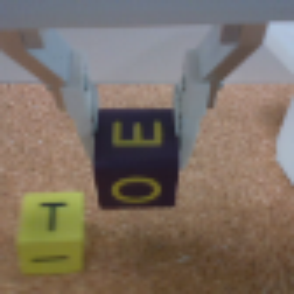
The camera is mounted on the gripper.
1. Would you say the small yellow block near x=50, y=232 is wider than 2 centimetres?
yes
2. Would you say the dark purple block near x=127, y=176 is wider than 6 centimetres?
no
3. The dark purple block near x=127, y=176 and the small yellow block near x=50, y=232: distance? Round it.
They're about 6 centimetres apart.
